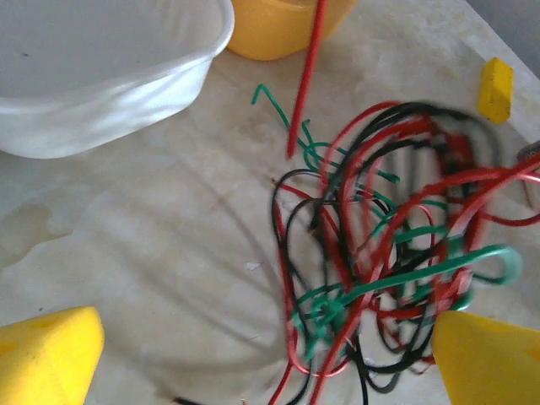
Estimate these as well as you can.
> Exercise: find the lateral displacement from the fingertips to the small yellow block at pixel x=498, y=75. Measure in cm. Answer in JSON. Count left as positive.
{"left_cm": -26.3}
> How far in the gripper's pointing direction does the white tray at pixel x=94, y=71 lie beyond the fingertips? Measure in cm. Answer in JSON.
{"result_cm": 16.9}
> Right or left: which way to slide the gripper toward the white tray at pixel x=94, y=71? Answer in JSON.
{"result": "left"}
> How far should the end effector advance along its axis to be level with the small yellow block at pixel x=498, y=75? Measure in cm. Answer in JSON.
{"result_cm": 33.4}
